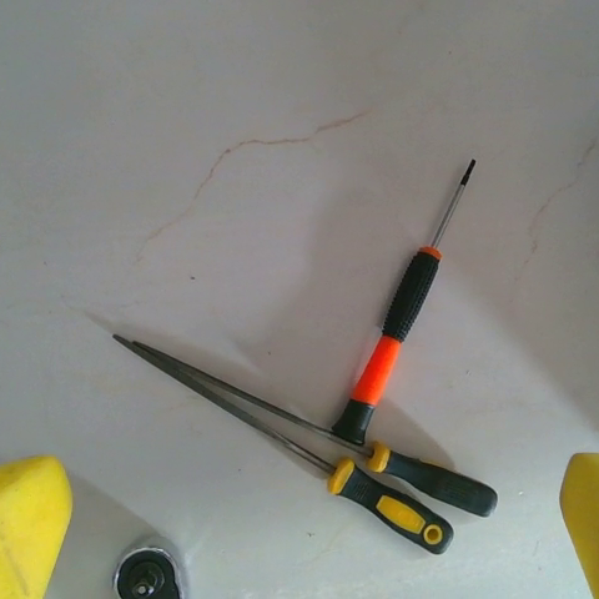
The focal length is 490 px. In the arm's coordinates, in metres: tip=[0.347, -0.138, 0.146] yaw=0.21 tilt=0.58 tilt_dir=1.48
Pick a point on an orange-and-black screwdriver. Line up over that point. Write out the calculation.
Orange-and-black screwdriver: at (397, 327)
Spot straight below the gripper: (261, 407)
Offset right in the picture ≈ 0.060 m
Offset up in the picture ≈ 0.034 m
Picture right, in the arm's axes = (cos(yaw), sin(yaw)) = (cos(0.21), sin(0.21)) = (0.978, 0.208)
Picture up, in the arm's axes = (-sin(yaw), cos(yaw)) = (-0.208, 0.978)
Move = offset right × picture right + offset up × picture up = 0.060 × (0.978, 0.208) + 0.034 × (-0.208, 0.978) = (0.052, 0.046) m
New position = tip + move = (0.347, -0.138) + (0.052, 0.046) = (0.399, -0.092) m
Length of the move = √(0.052² + 0.046²) = 0.069 m
Lined up before moving (within 0.02 m)? 0.069 ≥ 0.02, so no
